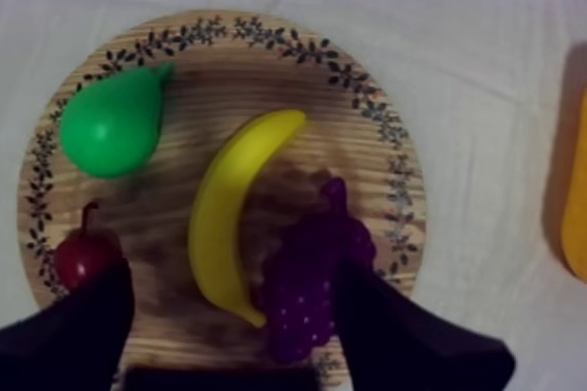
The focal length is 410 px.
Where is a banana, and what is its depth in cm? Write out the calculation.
Position in the image: (231, 208)
Opposite edges: (220, 307), (257, 117)
Apparent size = sqrt((257 - 220)**2 + (307 - 117)**2) = 194 px
Real size ~ 12.7 cm
Depth = focal length * real size / apparent size = 410 * 12.7 / 194 = 26.8 cm
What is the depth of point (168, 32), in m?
0.273
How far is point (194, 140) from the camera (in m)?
0.283
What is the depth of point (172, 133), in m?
0.284
